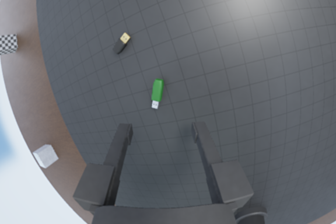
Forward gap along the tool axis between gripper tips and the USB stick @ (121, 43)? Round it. The approach depth from the fingertips to the USB stick @ (121, 43) is about 8 cm.
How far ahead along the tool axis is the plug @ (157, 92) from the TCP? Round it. The plug @ (157, 92) lies ahead of the gripper tips, along the gripper axis, by 5 cm.
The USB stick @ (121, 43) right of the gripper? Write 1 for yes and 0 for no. 0
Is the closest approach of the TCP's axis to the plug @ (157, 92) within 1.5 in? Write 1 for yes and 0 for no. 1
